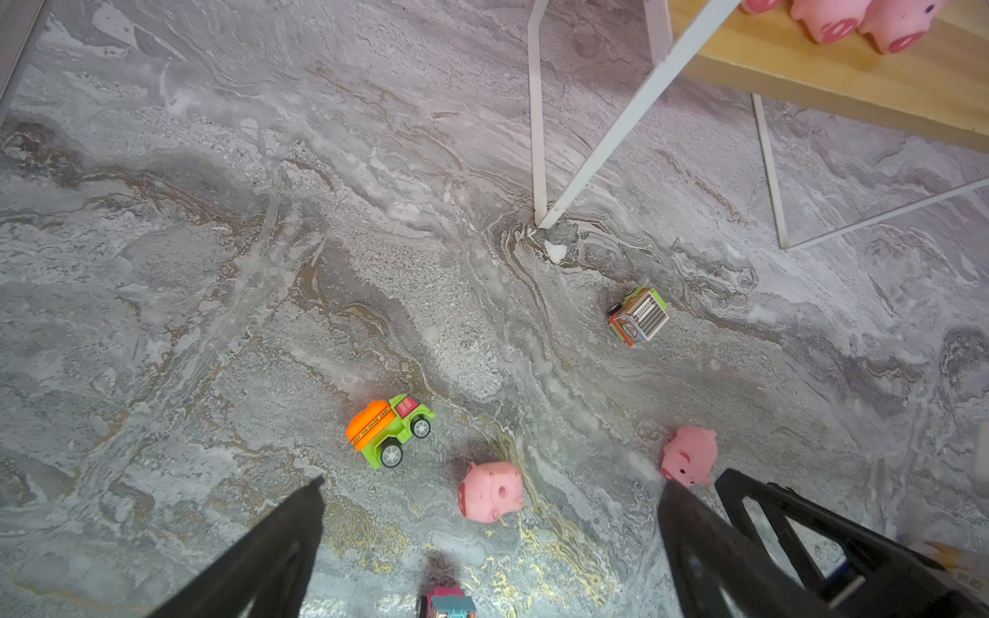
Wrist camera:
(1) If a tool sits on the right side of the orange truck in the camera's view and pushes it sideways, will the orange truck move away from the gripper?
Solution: yes
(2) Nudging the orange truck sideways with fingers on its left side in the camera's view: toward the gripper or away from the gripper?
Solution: toward the gripper
